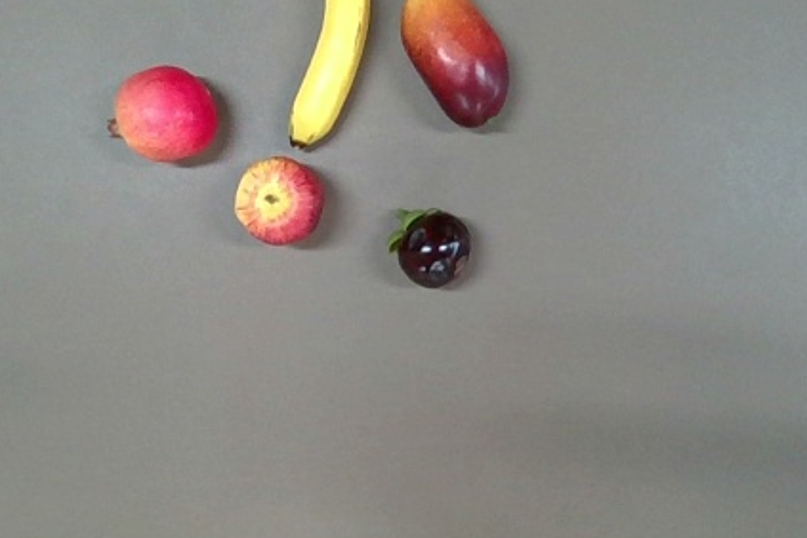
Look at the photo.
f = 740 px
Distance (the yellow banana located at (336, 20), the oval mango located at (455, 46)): 0.096 m
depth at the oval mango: 0.551 m
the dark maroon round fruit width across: 0.060 m
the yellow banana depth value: 0.572 m
